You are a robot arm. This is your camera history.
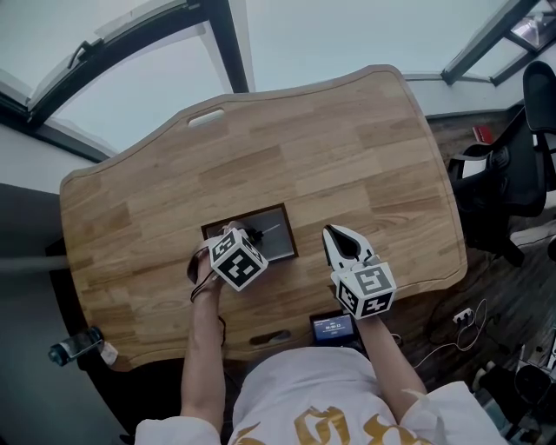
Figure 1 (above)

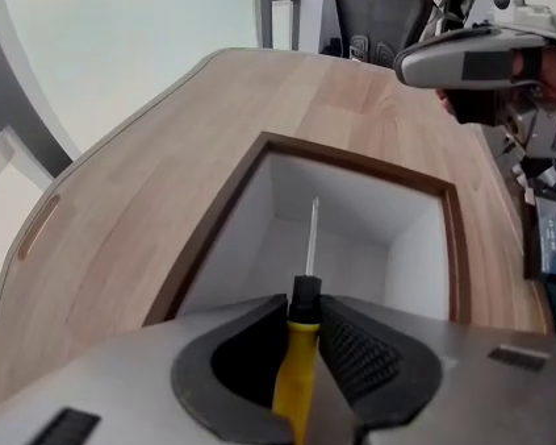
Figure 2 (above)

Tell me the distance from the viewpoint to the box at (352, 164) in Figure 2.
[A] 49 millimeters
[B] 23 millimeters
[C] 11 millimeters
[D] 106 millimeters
D
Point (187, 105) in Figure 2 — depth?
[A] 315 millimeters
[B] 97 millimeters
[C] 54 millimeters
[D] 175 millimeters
A
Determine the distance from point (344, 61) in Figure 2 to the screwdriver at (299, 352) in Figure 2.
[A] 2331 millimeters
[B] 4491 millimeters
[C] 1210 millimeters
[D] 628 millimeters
D
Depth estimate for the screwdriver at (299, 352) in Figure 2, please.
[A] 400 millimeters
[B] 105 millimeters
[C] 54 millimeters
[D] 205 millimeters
B
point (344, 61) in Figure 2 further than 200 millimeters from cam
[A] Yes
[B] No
A
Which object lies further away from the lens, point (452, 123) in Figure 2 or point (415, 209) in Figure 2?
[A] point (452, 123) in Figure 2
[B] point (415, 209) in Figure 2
A
